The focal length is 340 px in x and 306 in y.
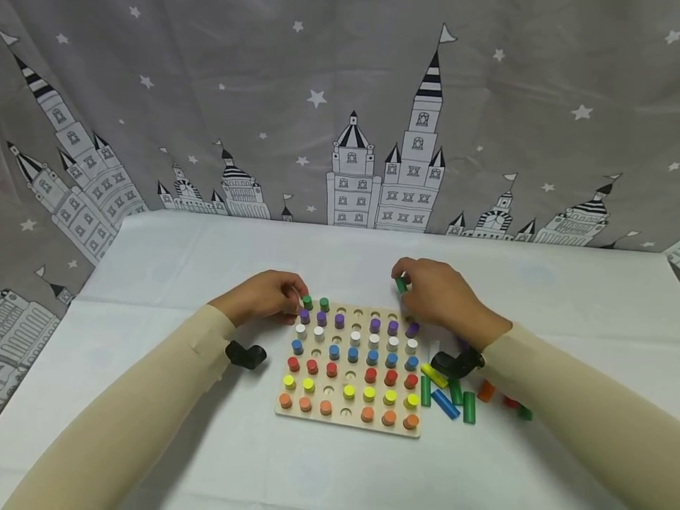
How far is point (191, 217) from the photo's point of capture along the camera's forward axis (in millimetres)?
696

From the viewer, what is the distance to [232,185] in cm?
61.7

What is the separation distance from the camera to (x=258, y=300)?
451 millimetres

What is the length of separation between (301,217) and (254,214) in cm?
9.8

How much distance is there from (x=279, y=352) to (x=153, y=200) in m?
0.462

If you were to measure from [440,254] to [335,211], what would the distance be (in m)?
0.212

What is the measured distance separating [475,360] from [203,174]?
54.2 centimetres

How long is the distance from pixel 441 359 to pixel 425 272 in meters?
0.125

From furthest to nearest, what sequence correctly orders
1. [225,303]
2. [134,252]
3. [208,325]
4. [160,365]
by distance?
1. [134,252]
2. [225,303]
3. [208,325]
4. [160,365]

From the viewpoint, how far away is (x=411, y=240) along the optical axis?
666 millimetres

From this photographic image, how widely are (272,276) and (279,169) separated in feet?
0.707

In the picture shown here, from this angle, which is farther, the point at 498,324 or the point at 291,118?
the point at 291,118

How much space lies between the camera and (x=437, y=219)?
2.097ft

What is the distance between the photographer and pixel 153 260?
0.615 meters

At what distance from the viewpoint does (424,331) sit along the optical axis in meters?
0.525

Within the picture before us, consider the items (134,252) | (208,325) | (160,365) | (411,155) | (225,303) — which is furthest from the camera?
(134,252)

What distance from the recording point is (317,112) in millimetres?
497

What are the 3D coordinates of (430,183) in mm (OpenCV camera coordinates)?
(150, -132, 583)

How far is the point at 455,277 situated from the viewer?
45.0 centimetres

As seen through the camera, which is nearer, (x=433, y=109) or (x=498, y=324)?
(x=498, y=324)

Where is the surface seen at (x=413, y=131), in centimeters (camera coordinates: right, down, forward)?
(10.7, -20.2, 51.1)

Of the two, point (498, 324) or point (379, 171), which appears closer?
point (498, 324)

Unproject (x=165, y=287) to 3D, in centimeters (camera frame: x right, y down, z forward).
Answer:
(-30.5, 6.2, 57.5)
